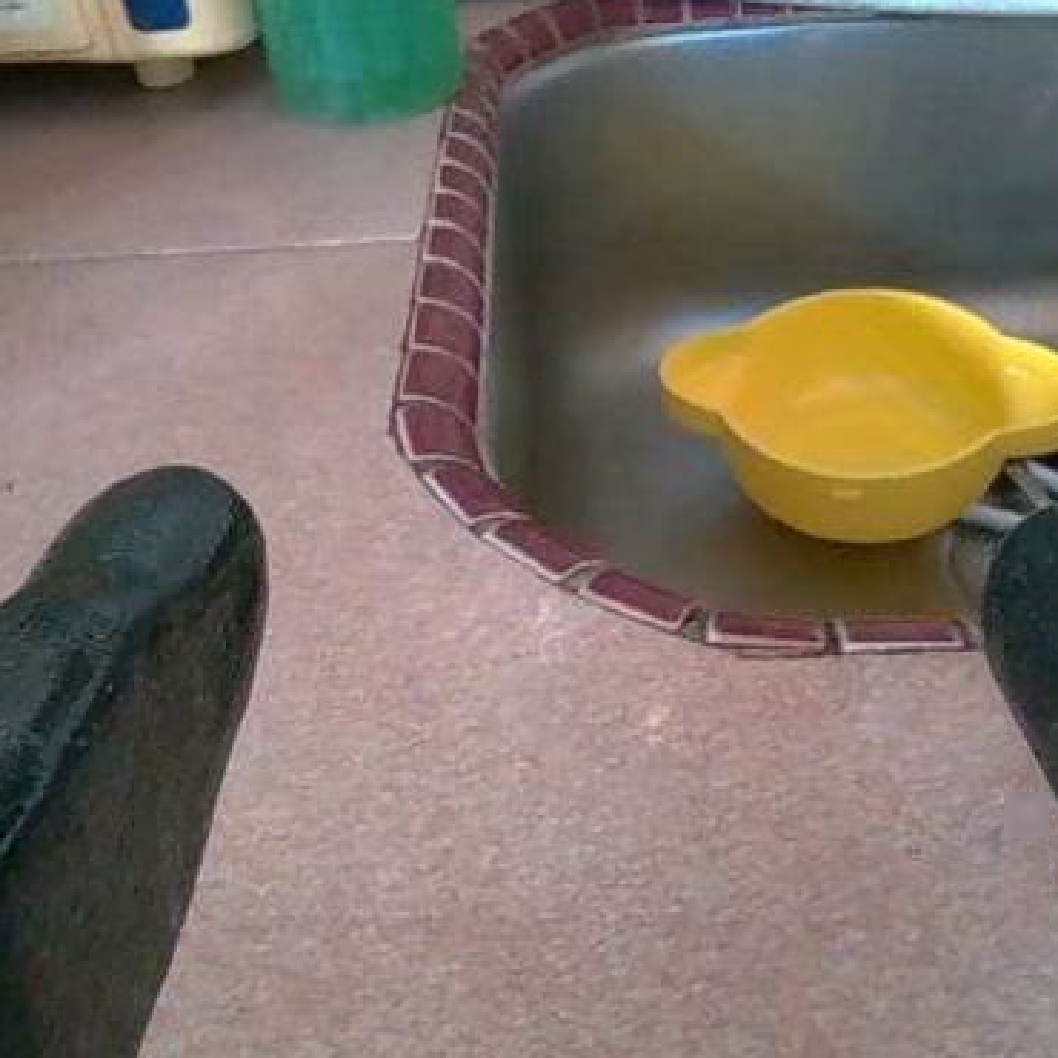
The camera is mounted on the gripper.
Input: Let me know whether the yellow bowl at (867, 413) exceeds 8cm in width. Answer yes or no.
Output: yes
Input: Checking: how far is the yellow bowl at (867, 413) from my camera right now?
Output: It's about 41.1cm away.
